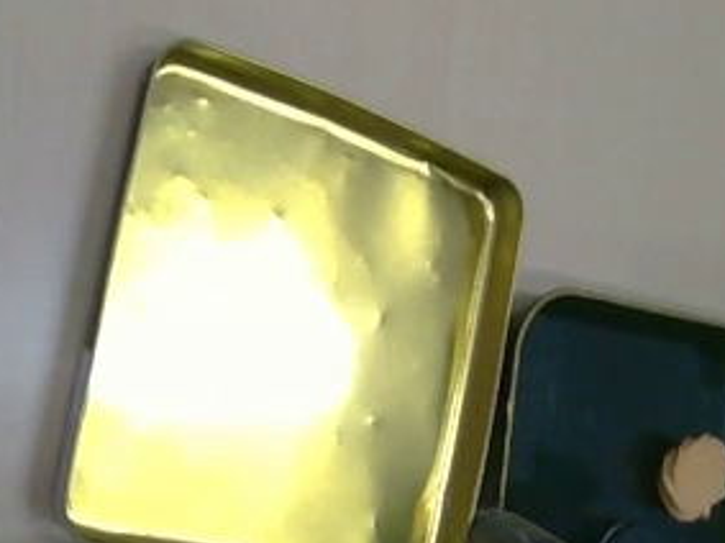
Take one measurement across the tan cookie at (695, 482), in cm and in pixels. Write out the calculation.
Real size ≈ 3.8 cm
Edge pixels: (695, 439), (695, 518)
Size in pixels = 518 - 439 = 79 px
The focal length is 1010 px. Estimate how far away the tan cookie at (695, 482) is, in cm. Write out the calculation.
Distance from the camera = focal length · real size / size in pixels = 1010 · 3.8 / 79 = 48.6 cm
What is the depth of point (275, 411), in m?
0.373
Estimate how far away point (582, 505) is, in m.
0.456
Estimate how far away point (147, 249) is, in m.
0.344
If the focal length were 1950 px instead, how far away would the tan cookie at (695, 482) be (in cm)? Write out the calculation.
Distance from the camera = focal length · real size / size in pixels = 1950 · 3.8 / 79 = 93.8 cm
